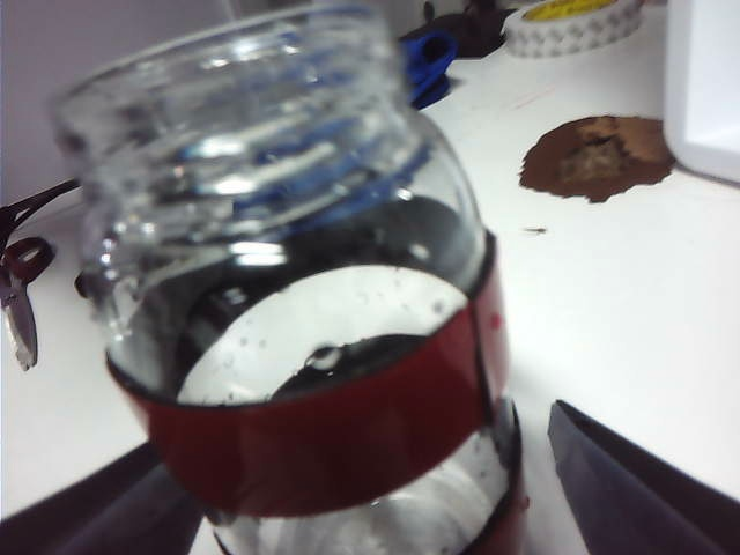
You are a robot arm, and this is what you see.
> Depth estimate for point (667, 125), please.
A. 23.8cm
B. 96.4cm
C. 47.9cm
A. 23.8cm
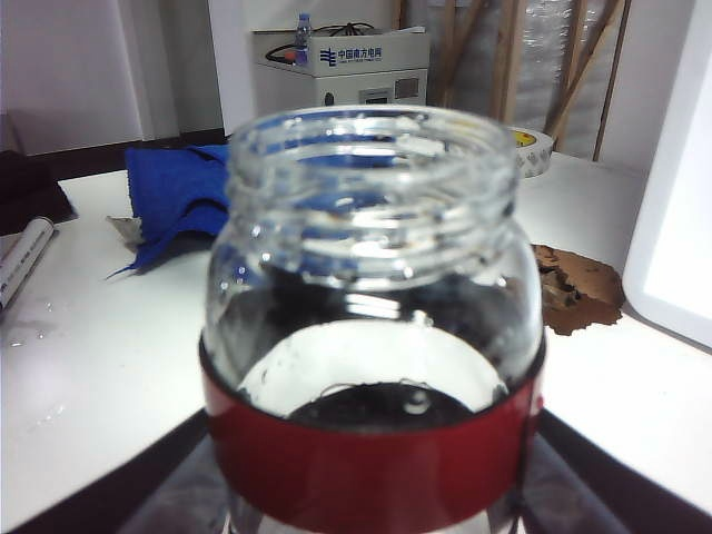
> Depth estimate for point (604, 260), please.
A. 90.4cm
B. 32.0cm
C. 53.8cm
B. 32.0cm
